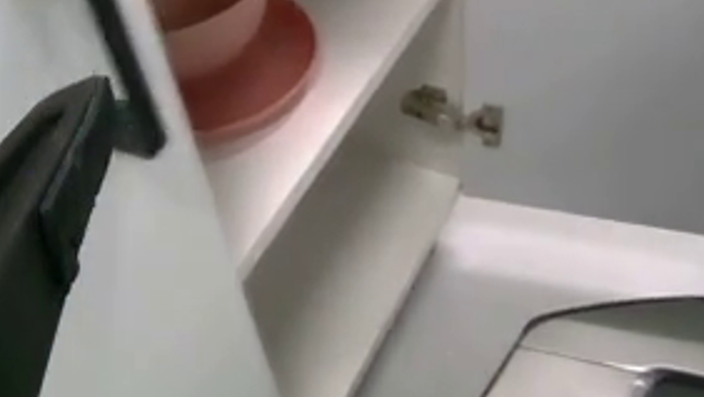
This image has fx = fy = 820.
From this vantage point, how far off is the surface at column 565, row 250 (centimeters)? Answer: The depth is 95cm.
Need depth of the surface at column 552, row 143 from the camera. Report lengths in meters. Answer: Depth: 0.78m.
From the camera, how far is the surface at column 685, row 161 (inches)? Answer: I'd say 29in.
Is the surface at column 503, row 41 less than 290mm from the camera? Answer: Nope
